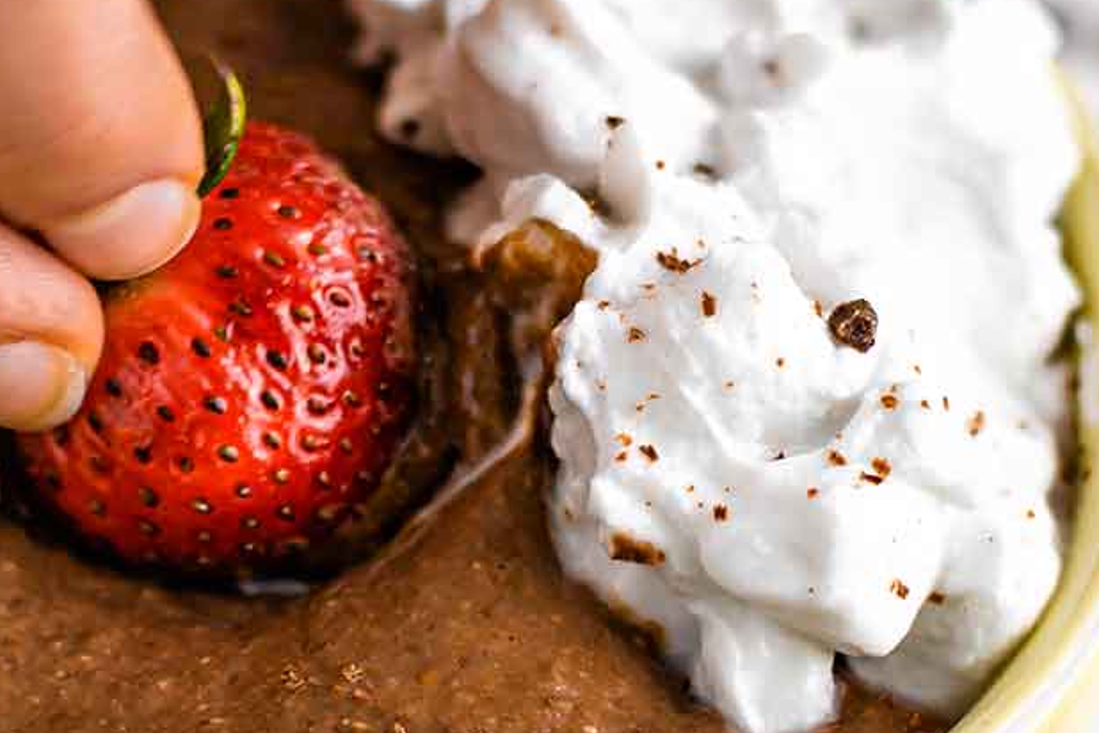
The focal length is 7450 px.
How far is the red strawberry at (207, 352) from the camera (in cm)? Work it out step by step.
Opposite edges: (337, 162), (88, 550)
Actual span: about 3.4 cm
Span in pixels = sqrt((337 - 88)^2 + (550 - 162)^2) = 461 px
Distance = focal length * actual span / span in pixels = 7450 * 3.4 / 461 = 54.9 cm
